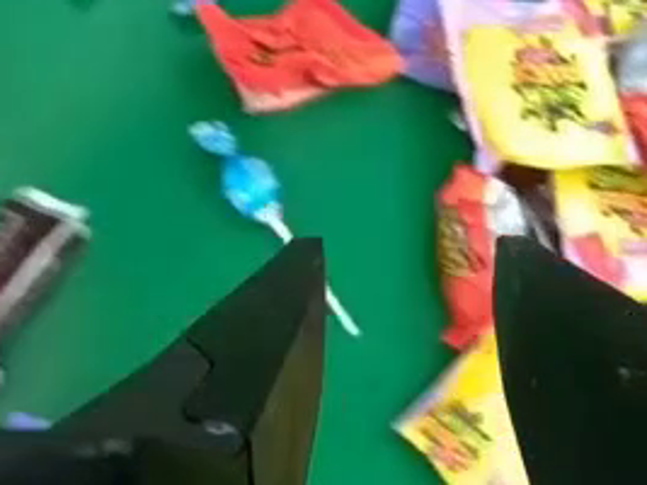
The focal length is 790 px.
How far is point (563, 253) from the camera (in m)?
0.316
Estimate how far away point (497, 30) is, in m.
0.328
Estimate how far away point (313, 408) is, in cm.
9.1
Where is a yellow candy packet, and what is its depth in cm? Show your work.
Location: (527, 61)
Opposite edges: (515, 2), (558, 169)
Size in pixels = sqrt((558 - 515)^2 + (169 - 2)^2) = 172 px
Real size: about 7.3 cm
Depth = focal length * real size / size in pixels = 790 * 7.3 / 172 = 33.5 cm
